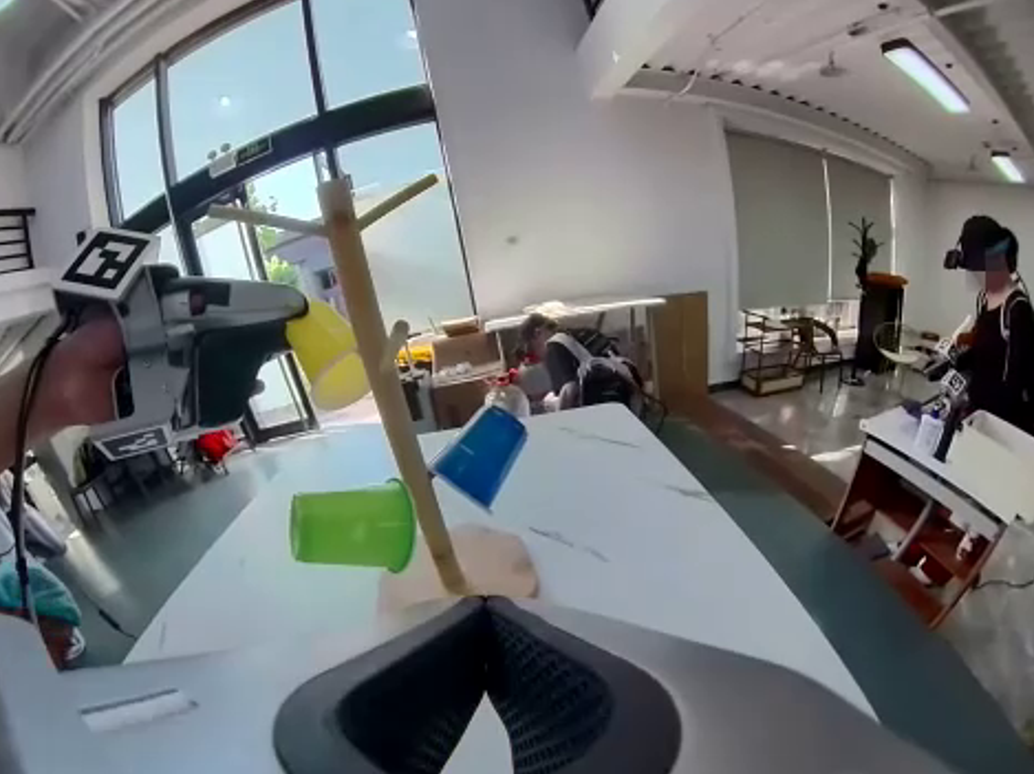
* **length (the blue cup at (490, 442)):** 7.5 cm
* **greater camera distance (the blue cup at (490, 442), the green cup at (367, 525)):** The blue cup
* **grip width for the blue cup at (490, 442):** 5.1 cm
